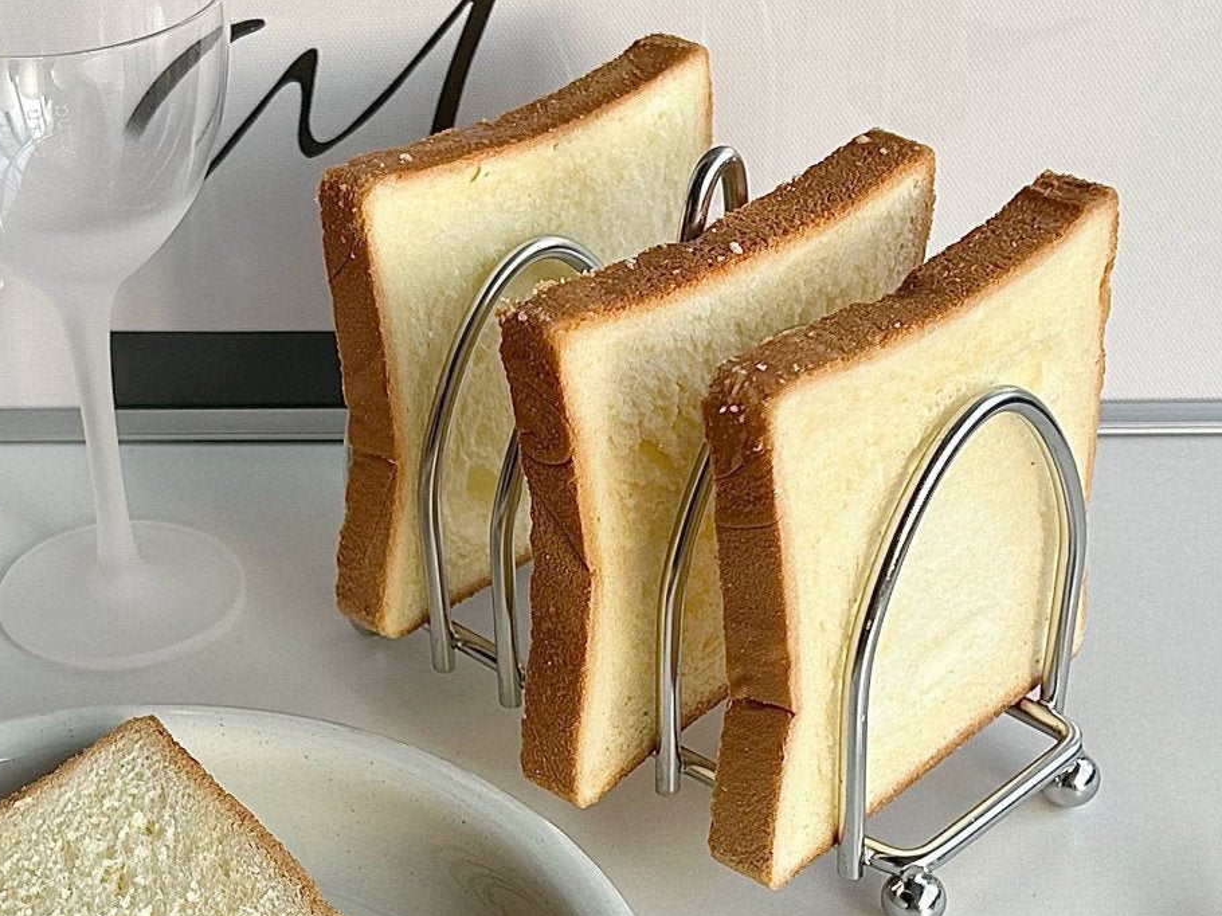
lens-to-wire toast holder distance: 0.515 metres
lens-to-slice of toast in rack @ (842, 501) distance: 0.512 metres
the frosted plastic wine glass observed depth: 0.571 metres
the frosted plastic wine glass @ (75, 216)–the surface at (116, 145) distance: 0.017 metres
camera depth of the surface at (472, 678): 0.601 metres
